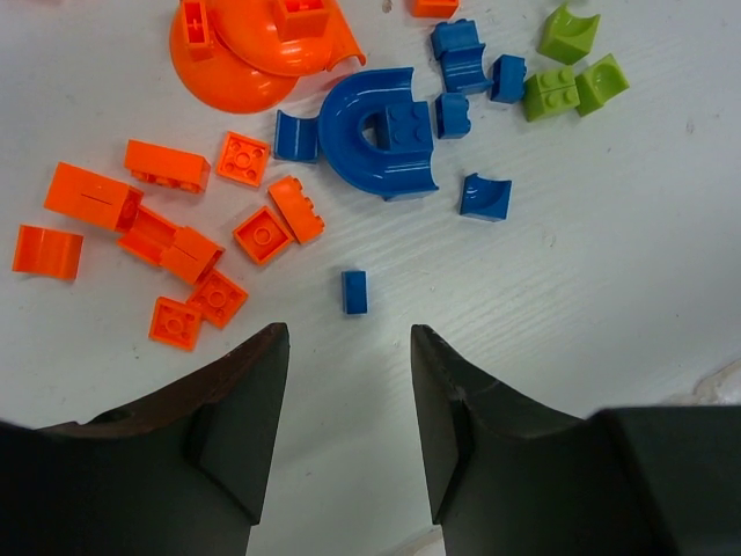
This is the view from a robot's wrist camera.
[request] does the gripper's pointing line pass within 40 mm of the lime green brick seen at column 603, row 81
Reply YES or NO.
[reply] NO
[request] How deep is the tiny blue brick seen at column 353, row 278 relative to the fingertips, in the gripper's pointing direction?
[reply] Around 25 mm to go.
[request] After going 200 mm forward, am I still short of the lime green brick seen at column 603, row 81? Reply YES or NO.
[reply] NO
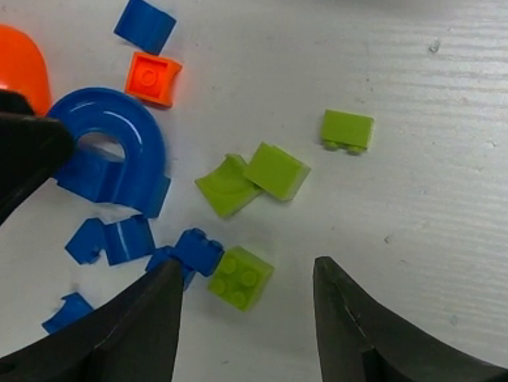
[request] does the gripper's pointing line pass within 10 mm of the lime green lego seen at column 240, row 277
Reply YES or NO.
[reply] NO
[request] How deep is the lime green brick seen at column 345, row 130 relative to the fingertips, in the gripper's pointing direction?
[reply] Around 44 mm to go.
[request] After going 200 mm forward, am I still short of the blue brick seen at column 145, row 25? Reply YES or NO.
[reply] NO
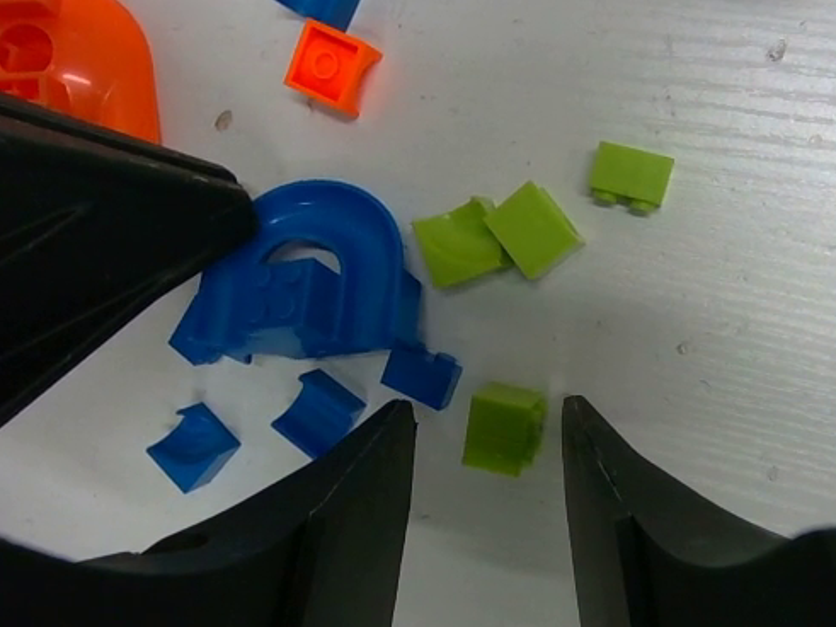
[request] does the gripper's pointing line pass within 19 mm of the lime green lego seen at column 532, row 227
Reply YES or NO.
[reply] NO
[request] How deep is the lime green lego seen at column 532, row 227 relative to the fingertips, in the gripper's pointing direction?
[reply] Around 22 mm to go.
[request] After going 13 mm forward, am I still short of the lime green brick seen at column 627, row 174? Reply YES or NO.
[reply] YES
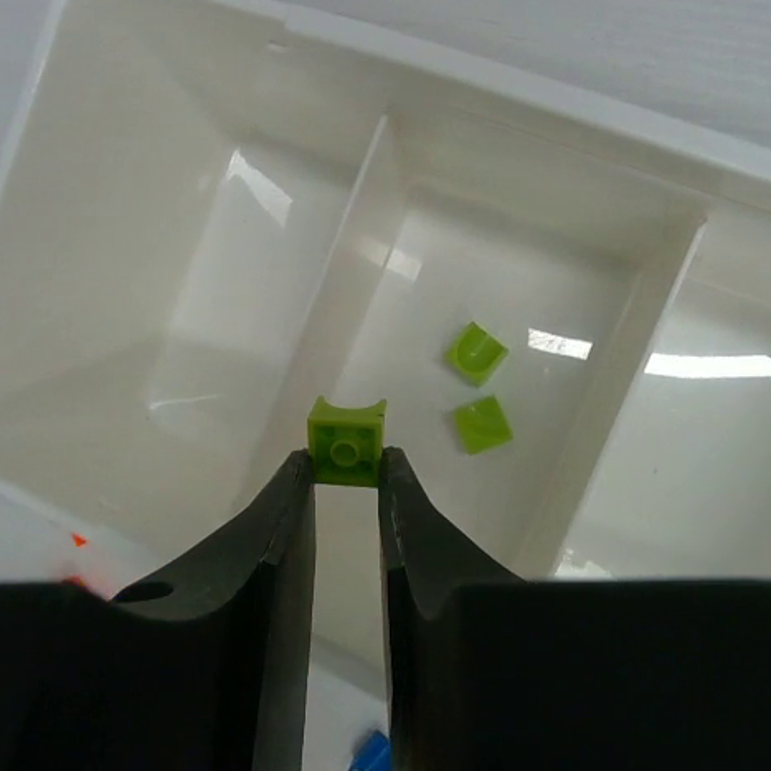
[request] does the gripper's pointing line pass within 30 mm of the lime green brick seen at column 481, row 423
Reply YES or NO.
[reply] NO
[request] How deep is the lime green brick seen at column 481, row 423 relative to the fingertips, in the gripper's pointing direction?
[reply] Around 54 mm to go.
